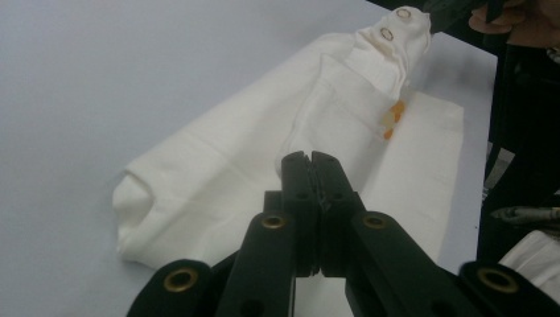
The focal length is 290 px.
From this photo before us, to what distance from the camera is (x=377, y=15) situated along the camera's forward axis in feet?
1.564

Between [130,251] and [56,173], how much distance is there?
71 millimetres

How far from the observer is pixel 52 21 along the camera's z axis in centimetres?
25.7

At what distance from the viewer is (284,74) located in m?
0.266

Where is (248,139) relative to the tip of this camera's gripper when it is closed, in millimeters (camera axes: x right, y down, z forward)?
(-33, -22, 100)

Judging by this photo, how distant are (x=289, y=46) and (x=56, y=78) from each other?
0.739 ft

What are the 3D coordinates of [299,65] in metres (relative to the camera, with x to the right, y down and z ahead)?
(0.018, -0.091, 0.278)

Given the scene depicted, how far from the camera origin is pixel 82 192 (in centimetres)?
16.1

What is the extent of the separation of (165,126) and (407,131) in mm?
213

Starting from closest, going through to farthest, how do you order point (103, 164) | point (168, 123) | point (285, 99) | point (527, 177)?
point (103, 164) → point (168, 123) → point (285, 99) → point (527, 177)

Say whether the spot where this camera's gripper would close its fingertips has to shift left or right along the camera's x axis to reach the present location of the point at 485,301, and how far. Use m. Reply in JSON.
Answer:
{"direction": "right", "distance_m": 0.027}

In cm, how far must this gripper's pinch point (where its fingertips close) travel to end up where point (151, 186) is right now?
9.1

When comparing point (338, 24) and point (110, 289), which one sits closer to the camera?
point (110, 289)

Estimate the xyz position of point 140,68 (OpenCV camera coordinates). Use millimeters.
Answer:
(-120, -78, 244)

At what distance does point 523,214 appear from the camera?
1.255ft

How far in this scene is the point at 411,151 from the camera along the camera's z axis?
0.253 metres

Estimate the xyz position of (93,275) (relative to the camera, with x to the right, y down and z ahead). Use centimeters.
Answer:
(-8.9, 5.6, 13.5)

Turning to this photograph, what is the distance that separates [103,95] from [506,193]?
0.540 metres

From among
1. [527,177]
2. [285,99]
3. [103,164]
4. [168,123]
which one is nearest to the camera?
[103,164]

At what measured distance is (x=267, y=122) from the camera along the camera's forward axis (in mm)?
225

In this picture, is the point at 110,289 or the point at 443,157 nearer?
the point at 110,289

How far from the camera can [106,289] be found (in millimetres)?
133

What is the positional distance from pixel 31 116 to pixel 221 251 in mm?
157

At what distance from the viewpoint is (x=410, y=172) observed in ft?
0.768

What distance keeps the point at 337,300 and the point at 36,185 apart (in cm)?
17.7

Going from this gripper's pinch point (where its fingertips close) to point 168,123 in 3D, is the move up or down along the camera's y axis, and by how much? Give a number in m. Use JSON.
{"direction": "up", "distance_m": 0.033}

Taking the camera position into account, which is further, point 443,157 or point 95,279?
point 443,157
